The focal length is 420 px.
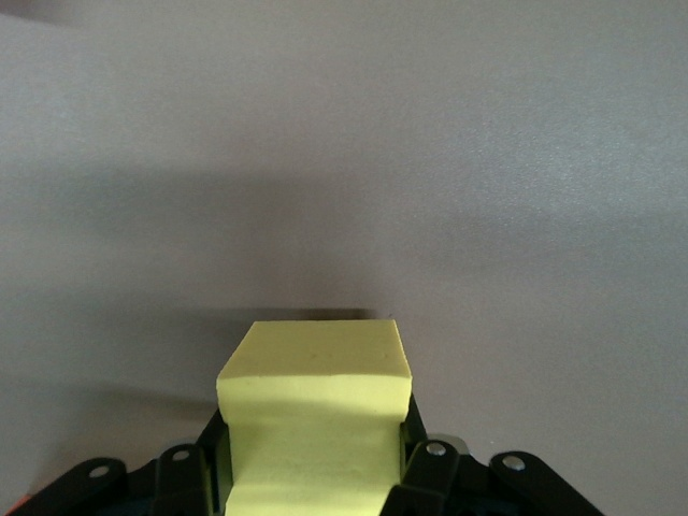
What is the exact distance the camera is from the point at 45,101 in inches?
7.65

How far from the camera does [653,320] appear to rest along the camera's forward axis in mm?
200

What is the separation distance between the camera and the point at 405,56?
0.184 meters

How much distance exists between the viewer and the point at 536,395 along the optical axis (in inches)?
8.26

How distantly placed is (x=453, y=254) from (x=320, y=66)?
10.6cm

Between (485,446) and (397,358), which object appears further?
(485,446)

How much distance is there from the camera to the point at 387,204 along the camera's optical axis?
196mm

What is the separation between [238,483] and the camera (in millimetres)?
133

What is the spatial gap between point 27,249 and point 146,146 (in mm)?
84

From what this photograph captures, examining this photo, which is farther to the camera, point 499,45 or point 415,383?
point 415,383

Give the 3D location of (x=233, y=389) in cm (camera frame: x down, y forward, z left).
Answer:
(4.0, 12.8, 3.5)

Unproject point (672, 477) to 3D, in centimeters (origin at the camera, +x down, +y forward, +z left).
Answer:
(11.3, 21.4, -16.9)

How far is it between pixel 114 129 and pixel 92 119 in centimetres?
1.1

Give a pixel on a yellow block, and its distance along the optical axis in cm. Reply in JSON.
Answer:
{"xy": [314, 413], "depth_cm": 12.9}

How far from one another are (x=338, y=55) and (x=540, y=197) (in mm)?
113

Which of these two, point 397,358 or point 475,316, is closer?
point 397,358

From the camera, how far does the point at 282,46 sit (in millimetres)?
185

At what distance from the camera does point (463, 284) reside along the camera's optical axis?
0.660ft
